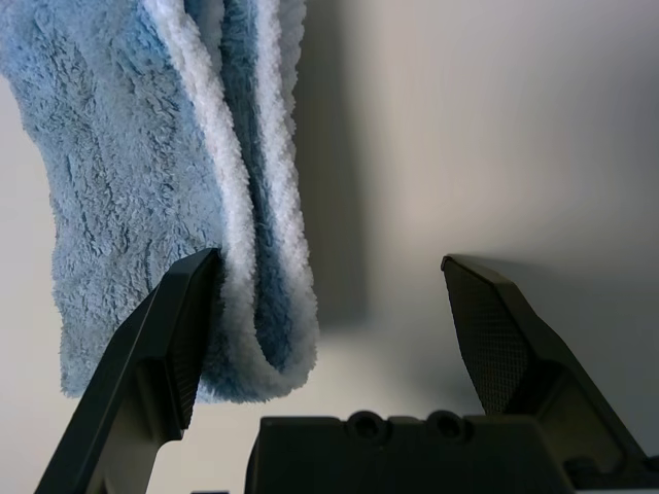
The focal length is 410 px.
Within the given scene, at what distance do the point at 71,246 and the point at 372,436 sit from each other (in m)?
0.137

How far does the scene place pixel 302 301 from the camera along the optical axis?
0.118 m

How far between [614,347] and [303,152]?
0.123 metres

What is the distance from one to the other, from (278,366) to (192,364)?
0.032 metres

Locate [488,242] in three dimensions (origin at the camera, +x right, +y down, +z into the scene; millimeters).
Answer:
(55, -1, 135)

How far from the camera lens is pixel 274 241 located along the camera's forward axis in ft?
0.420

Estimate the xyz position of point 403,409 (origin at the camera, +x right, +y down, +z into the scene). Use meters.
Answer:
(0.029, 0.060, 0.148)

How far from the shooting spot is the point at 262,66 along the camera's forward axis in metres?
0.123

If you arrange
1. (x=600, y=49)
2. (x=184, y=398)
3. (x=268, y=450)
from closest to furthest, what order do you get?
(x=268, y=450)
(x=184, y=398)
(x=600, y=49)

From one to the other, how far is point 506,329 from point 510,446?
3.7 cm

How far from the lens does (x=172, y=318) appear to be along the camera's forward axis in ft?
0.284

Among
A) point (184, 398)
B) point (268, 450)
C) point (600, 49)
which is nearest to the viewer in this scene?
point (268, 450)

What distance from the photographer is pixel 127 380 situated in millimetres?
72

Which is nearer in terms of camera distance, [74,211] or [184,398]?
[184,398]

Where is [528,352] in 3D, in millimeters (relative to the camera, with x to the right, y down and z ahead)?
(43, 22, 84)

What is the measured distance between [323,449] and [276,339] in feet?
0.211

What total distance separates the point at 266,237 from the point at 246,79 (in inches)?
1.98

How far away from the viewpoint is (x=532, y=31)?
126mm

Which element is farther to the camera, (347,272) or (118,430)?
(347,272)

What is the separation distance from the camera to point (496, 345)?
0.320 feet

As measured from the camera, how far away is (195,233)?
14.0 centimetres

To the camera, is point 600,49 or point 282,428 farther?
point 600,49

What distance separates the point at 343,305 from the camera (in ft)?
0.503
